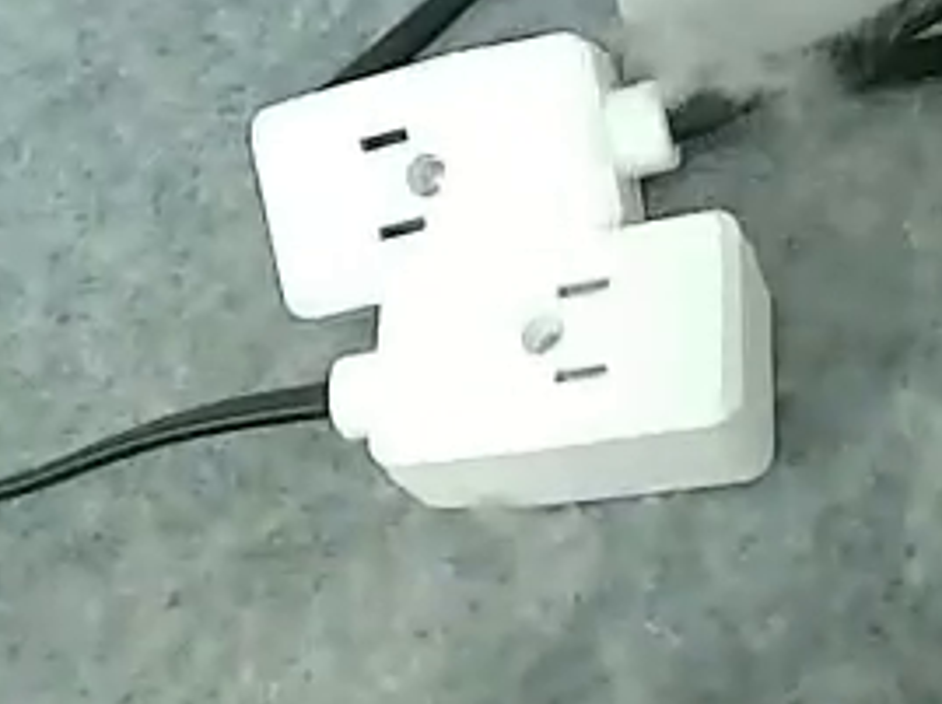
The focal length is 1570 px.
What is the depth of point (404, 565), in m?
0.215
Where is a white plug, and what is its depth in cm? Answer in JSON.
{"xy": [593, 369], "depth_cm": 19.4}
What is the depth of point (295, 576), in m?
0.220
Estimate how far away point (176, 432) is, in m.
0.237
